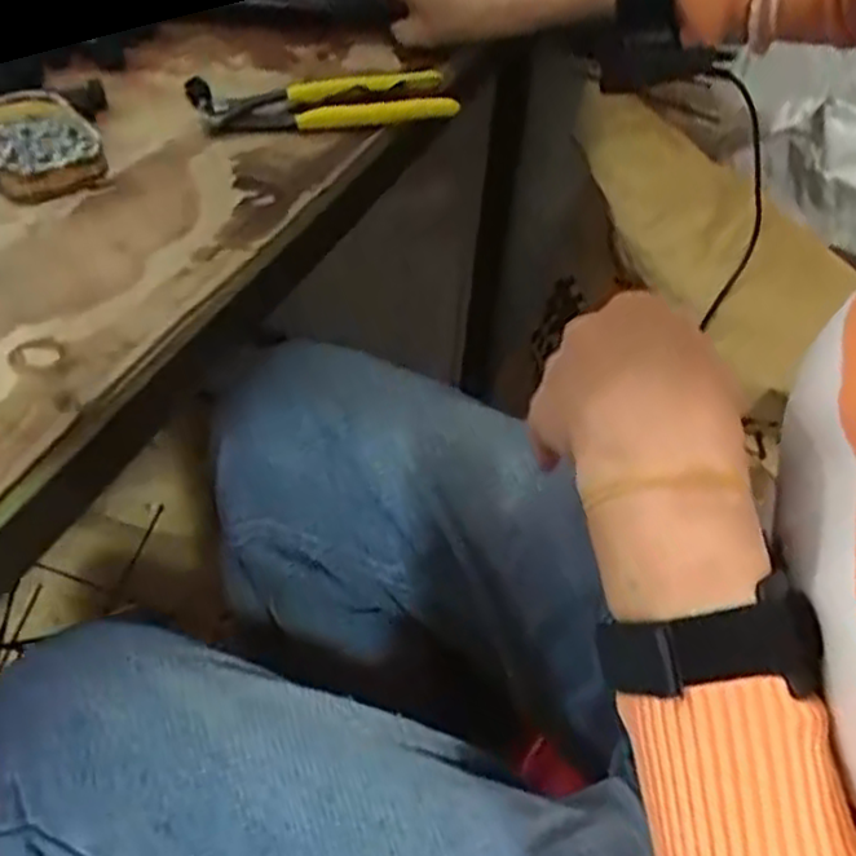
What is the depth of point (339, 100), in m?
0.567
